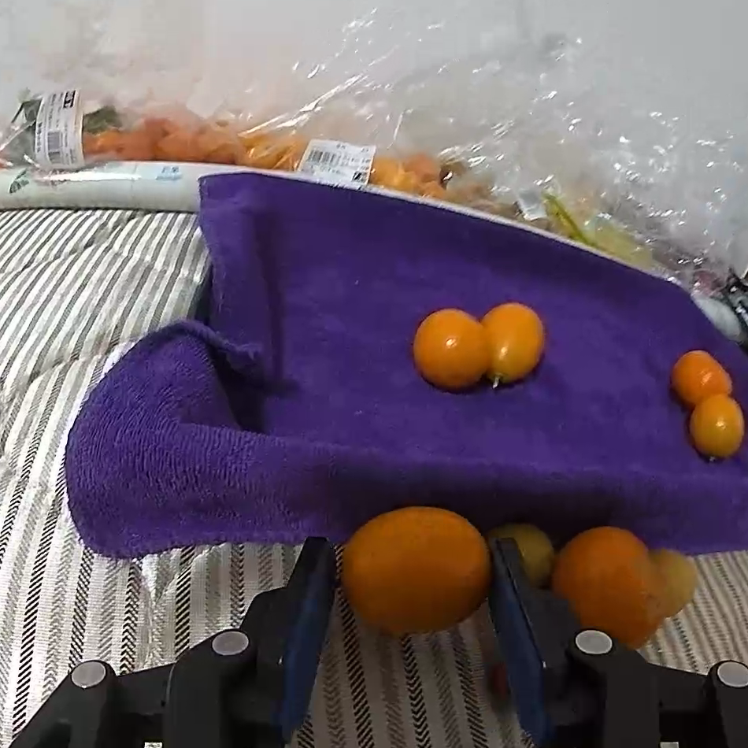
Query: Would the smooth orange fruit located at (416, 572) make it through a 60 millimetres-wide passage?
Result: Yes
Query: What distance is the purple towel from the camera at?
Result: It's about 168 millimetres away.
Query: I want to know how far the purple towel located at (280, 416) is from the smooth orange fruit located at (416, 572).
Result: It's about 88 millimetres.
